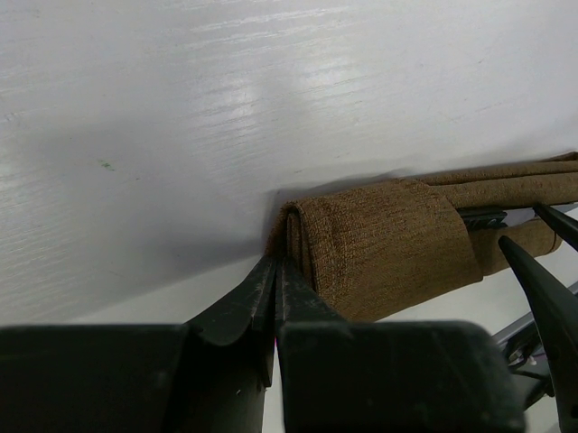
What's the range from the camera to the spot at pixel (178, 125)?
It's roughly 108 millimetres from the lens.
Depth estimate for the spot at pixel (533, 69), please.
About 176 millimetres from the camera.
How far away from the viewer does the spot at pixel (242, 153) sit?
I'd estimate 124 millimetres.
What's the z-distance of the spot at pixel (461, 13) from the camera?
136 millimetres from the camera.
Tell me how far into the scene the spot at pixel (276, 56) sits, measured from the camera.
About 111 millimetres from the camera.
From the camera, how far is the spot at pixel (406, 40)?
Somewhere near 130 millimetres.
